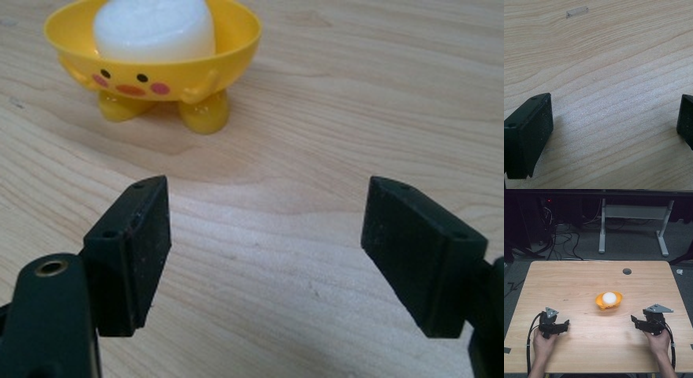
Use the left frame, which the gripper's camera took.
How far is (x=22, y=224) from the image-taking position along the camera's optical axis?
181mm

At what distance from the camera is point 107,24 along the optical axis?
0.570 ft

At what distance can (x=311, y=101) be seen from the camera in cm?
22.7

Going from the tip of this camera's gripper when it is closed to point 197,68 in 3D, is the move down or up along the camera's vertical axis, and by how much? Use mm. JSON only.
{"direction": "up", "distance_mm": 66}

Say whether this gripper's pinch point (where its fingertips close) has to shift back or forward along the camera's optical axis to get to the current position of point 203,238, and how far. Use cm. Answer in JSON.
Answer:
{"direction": "forward", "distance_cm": 6.0}

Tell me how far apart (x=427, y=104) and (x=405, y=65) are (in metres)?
0.042

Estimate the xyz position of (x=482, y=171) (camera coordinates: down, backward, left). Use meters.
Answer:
(-0.010, -0.191, -0.126)

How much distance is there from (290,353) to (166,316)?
0.056 metres

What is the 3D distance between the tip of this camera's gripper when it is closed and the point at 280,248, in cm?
6.1

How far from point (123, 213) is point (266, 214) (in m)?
0.108

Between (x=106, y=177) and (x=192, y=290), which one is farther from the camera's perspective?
(x=106, y=177)

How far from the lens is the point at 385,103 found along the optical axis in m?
0.224

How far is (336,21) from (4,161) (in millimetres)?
266

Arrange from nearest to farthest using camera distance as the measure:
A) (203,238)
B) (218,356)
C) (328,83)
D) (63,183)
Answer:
1. (218,356)
2. (203,238)
3. (63,183)
4. (328,83)

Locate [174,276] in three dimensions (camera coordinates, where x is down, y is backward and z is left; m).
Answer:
(0.042, -0.162, 0.037)

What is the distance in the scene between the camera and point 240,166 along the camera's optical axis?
0.198 m

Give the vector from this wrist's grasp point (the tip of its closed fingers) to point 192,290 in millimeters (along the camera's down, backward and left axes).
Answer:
(41, -45, 32)

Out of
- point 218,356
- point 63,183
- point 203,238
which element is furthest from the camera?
point 63,183

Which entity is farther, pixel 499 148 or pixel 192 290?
pixel 499 148

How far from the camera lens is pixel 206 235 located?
0.570ft

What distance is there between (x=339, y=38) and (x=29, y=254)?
256 mm

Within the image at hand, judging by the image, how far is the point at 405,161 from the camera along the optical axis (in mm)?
196

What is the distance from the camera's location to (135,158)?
205 mm

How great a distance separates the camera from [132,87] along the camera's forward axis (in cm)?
17.8

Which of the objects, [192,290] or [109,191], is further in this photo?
[109,191]

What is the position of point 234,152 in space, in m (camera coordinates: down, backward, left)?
(-0.022, -0.205, 0.011)

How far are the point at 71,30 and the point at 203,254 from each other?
0.158 meters
